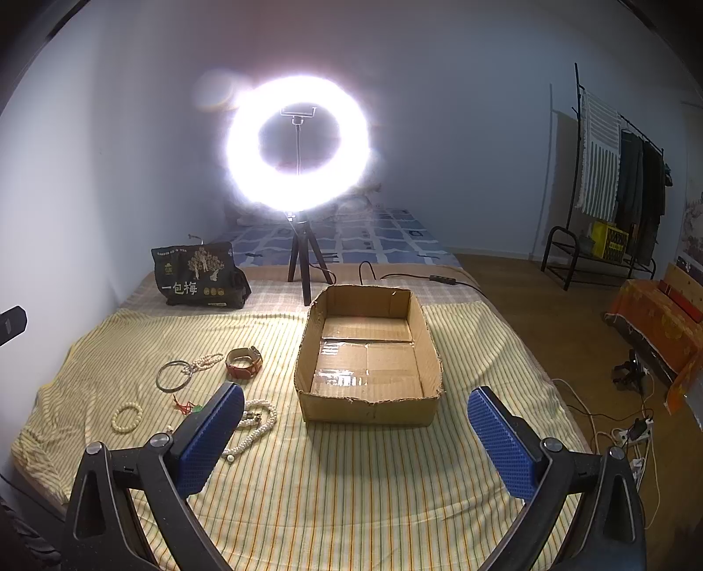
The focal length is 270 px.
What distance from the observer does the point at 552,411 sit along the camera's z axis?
1.016 ft

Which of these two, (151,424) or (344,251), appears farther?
(344,251)

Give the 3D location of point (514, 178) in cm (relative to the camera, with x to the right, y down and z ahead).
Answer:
(120.7, -94.9, 161.1)

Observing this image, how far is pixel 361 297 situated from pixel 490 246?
1.808 m

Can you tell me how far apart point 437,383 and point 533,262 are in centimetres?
213.9

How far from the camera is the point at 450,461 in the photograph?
26.2 cm

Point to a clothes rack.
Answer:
[577, 139]

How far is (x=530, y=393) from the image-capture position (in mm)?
343

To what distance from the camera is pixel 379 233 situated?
1.155 m

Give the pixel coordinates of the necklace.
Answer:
(253,420)

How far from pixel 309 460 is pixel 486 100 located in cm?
215.8

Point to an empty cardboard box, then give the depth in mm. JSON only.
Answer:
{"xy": [369, 356], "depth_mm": 425}

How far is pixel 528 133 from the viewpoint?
1.405 meters

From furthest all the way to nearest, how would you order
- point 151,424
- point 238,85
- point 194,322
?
1. point 238,85
2. point 194,322
3. point 151,424

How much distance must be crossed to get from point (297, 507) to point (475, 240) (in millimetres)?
2058

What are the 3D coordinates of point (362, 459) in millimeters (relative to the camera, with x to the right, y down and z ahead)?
(10, 175, 272)

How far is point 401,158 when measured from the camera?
158.1cm

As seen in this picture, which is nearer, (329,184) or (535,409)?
(535,409)

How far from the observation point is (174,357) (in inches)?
15.84

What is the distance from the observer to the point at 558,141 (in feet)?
4.571
